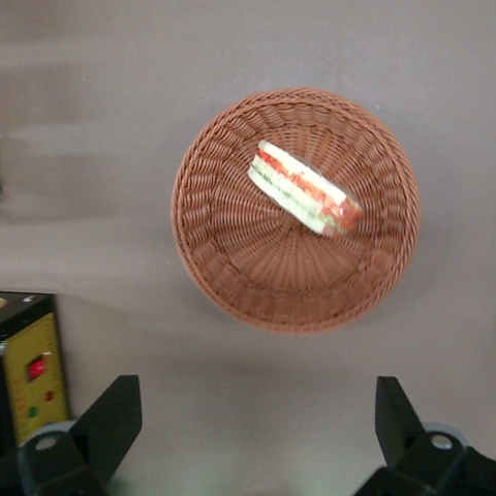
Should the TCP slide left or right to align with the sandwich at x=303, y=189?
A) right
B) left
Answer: A) right
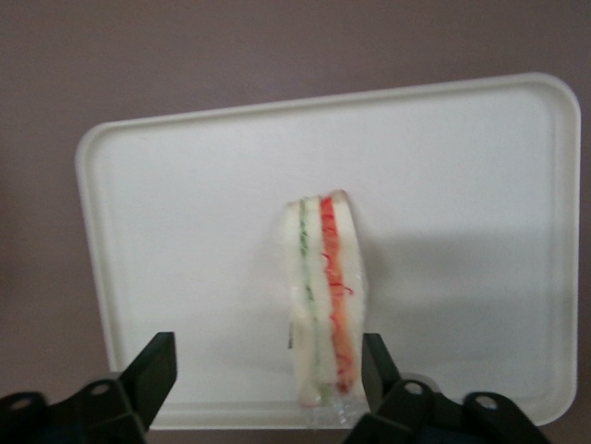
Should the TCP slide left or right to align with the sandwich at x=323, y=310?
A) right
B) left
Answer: A) right
